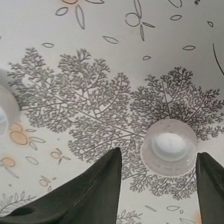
1. Please tell me whether the point at (63, 163) or the whitish cap at (169, 146) is farther from the camera.
the point at (63, 163)
2. What's the distance between the whitish cap at (169, 146) and the point at (63, 163)? In inches, please.
2.9 inches
3. Estimate how far the point at (202, 129) lies from the point at (189, 28) in the physical scene. In inches, please.
2.2 inches
4. please estimate depth for the point at (189, 28)
In inches, please.
5.4 inches
5. How far does the point at (164, 41) lie from the point of view of this shot? In inches, please.
5.6 inches
6. Give the depth of the point at (203, 184) relative to the camera. In inches, please.
4.4 inches
7. Distance from camera: which is greater, the point at (199, 97) or the point at (74, 132)?
the point at (74, 132)
8. Checking: how far is the point at (202, 129) from my camera right now? In inches, please.
6.3 inches
